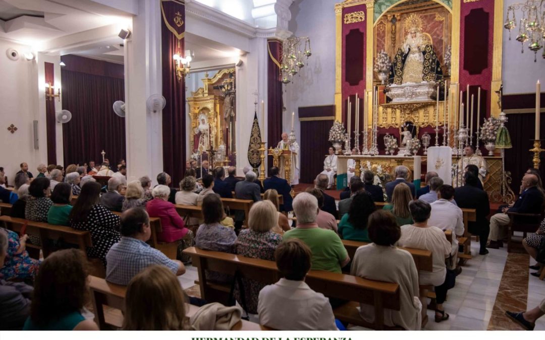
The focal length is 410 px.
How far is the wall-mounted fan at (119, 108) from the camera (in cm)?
889.8
